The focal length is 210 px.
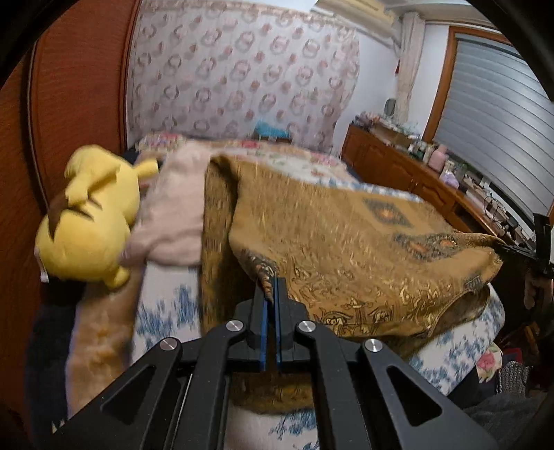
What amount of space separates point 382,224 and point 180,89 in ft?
6.484

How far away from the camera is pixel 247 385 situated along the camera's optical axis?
0.399ft

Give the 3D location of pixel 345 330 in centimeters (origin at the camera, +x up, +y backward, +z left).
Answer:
(-6.5, -12.9, -5.0)

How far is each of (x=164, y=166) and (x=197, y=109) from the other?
1739mm

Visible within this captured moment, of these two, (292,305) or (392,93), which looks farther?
(392,93)

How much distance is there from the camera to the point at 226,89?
157.4cm

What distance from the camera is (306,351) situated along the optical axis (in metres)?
0.069

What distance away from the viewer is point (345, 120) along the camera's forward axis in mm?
1970

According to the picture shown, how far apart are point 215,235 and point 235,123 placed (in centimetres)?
191.0

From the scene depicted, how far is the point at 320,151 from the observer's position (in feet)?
6.898

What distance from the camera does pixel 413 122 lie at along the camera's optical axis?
1.557m

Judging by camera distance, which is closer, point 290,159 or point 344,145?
point 290,159

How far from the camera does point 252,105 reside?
1.722 metres

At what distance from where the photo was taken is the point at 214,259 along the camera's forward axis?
19.6 cm

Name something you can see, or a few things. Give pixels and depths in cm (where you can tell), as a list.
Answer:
- pale pink pillow (173, 208): 24.3 cm
- yellow plush toy (90, 222): 31.4 cm
- brown patterned garment (346, 242)

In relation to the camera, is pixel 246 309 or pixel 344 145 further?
pixel 344 145

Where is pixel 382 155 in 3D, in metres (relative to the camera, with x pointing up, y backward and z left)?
(0.683, -1.607, -0.973)

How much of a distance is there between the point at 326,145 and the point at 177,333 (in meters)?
2.265
